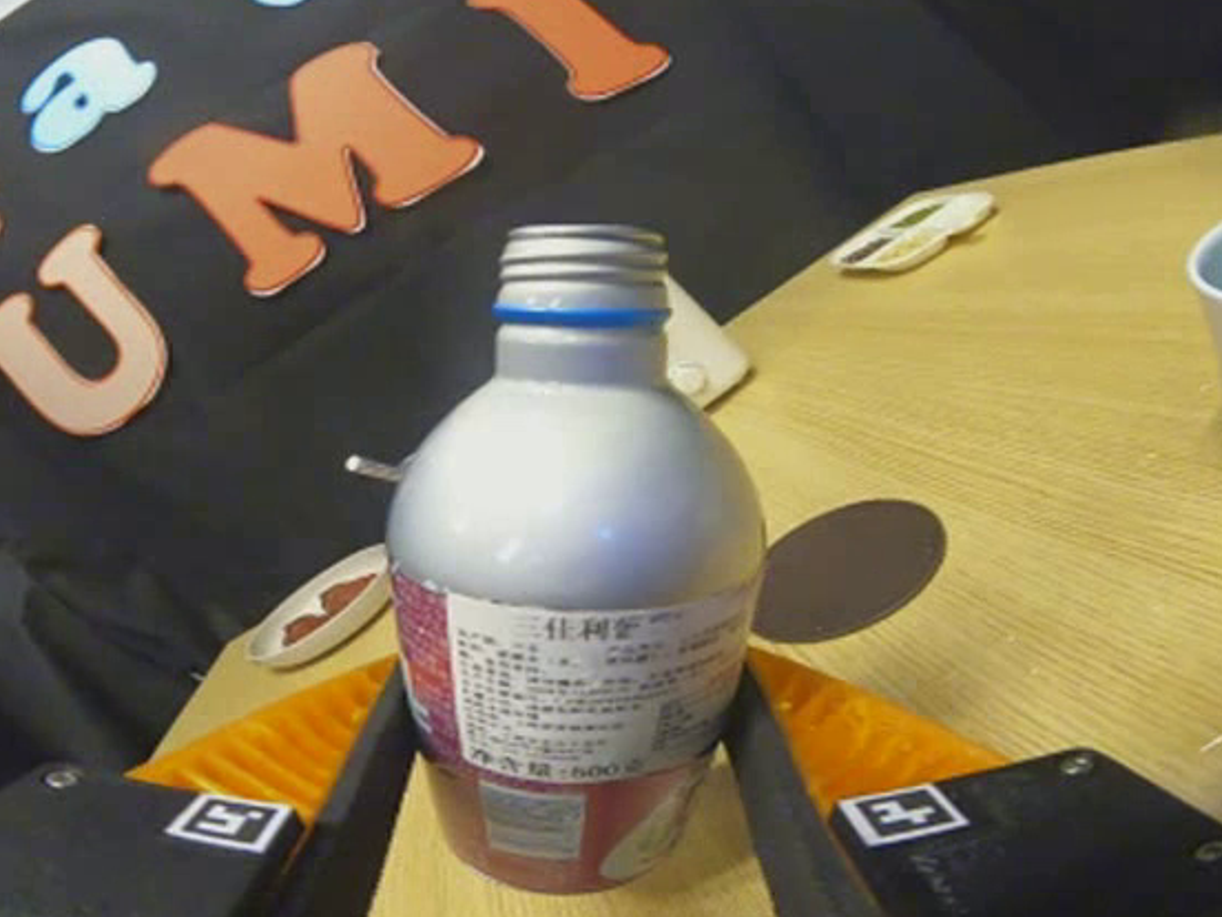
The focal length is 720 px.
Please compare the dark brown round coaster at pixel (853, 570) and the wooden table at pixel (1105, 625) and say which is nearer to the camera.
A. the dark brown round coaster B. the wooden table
B.
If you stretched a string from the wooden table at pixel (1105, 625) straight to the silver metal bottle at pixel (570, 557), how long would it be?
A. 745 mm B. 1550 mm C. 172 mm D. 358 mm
C.
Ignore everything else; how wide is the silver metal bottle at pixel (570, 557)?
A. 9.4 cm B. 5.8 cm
B.
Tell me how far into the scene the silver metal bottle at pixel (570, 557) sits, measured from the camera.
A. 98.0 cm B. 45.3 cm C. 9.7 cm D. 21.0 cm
C.
